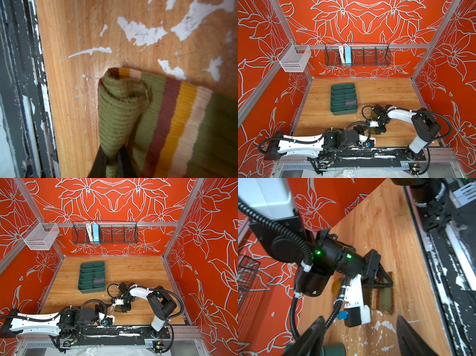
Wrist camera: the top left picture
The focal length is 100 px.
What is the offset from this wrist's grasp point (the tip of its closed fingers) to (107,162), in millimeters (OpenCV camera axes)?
(-1, 4, -19)

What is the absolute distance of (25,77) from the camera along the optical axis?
136 millimetres

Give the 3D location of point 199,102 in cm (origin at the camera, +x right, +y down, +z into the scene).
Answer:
(5.2, 0.8, 6.9)

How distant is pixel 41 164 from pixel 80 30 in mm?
214

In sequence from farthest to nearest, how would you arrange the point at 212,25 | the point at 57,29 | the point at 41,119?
the point at 41,119 > the point at 57,29 > the point at 212,25

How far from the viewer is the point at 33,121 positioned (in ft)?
0.491

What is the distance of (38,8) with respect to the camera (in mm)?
102

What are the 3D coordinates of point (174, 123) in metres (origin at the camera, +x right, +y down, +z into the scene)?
(0.039, 0.023, 0.075)

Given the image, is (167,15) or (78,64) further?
(78,64)

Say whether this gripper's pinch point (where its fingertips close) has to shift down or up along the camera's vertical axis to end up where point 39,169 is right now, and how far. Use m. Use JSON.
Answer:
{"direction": "down", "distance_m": 0.085}

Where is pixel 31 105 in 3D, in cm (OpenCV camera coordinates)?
(-13.4, 2.5, 14.5)

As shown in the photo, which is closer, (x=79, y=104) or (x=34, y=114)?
(x=79, y=104)

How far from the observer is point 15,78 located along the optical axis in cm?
14.0

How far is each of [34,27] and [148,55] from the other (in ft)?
0.456

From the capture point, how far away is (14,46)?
0.426 feet

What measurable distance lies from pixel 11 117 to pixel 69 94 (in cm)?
14.6

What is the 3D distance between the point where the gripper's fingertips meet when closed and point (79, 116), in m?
0.046

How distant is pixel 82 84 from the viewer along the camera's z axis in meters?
0.104

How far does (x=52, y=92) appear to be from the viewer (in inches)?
4.70

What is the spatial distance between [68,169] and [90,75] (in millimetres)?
131

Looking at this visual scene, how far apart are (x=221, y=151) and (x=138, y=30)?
0.095 metres

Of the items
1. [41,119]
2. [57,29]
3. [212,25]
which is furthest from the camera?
[41,119]

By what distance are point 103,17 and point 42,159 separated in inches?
8.66

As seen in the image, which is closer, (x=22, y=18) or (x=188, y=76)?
(x=188, y=76)

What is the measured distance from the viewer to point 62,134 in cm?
12.8

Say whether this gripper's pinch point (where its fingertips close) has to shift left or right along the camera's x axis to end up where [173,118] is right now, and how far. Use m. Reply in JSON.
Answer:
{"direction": "right", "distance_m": 0.046}

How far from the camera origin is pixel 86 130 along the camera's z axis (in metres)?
0.114
